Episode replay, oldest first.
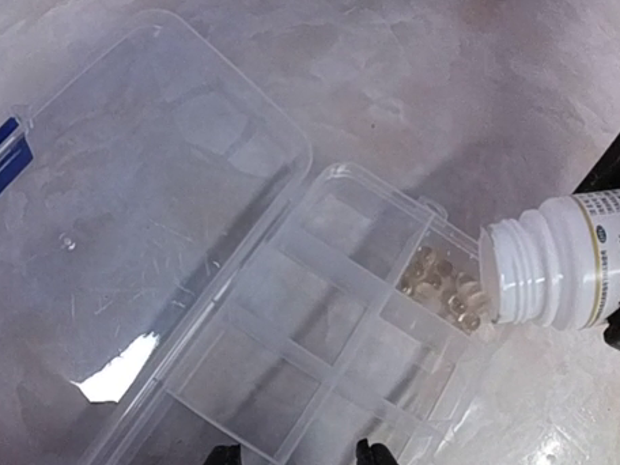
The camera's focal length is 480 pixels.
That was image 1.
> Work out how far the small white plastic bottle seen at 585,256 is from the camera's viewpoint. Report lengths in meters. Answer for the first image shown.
0.092
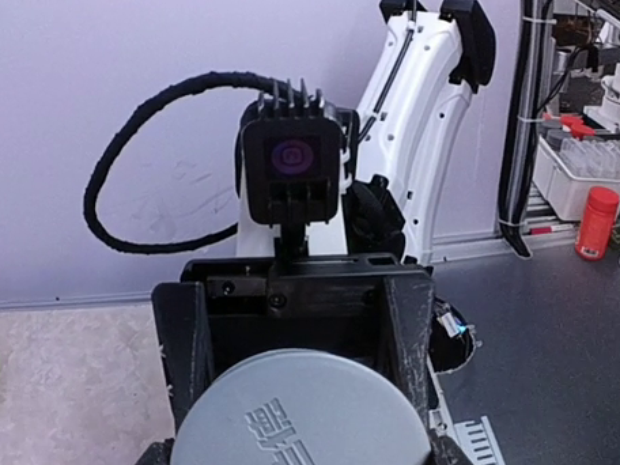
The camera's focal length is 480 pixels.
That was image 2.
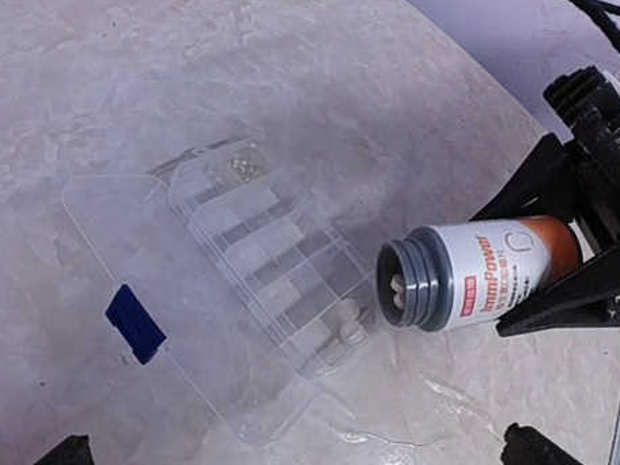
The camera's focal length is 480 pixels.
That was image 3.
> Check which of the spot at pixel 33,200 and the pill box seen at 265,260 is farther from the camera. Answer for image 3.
pill box seen at 265,260
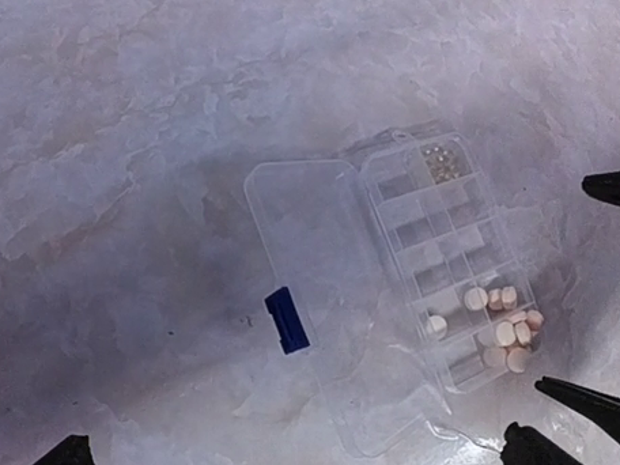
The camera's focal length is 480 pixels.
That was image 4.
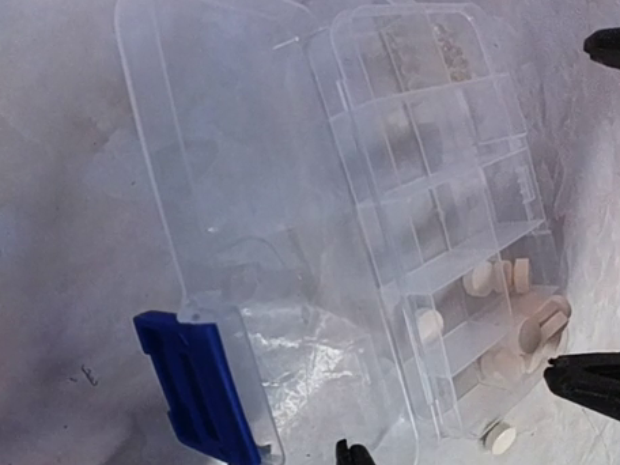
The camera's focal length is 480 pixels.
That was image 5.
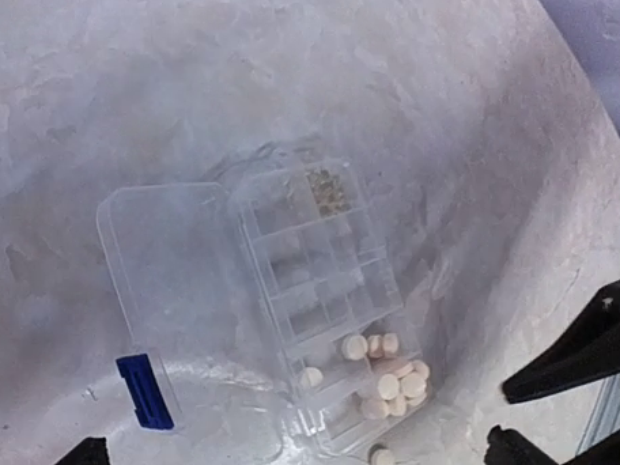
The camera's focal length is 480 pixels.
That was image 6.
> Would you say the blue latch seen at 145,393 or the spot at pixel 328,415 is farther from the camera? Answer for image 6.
spot at pixel 328,415
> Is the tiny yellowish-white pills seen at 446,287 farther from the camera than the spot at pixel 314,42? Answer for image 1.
no
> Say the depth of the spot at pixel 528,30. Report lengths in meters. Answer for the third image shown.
0.574
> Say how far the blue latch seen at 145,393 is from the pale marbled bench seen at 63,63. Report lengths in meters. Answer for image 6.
0.142
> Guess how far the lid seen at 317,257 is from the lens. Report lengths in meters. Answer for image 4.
0.236
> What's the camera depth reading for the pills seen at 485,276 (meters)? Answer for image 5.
0.158
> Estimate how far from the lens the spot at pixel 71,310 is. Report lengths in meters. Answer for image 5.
0.096
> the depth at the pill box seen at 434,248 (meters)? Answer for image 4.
0.250
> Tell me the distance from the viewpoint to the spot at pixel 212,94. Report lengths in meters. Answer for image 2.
0.598
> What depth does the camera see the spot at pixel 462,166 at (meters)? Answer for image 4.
0.268
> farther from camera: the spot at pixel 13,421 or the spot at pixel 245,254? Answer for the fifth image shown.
spot at pixel 245,254
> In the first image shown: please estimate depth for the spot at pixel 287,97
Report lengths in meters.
0.160
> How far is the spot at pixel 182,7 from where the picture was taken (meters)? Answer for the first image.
0.171
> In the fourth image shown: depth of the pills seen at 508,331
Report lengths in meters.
0.223
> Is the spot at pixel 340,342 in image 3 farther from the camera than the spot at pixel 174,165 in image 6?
yes
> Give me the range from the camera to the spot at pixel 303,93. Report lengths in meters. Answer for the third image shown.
0.347
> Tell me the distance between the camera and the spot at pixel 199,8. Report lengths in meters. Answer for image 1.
0.172
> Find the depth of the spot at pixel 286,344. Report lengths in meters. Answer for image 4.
0.190
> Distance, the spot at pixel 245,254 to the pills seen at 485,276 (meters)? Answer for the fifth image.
0.087
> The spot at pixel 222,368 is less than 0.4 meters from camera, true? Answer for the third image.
yes
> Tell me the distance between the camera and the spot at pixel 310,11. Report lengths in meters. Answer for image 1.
0.179
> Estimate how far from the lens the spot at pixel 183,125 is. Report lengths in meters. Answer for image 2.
0.619
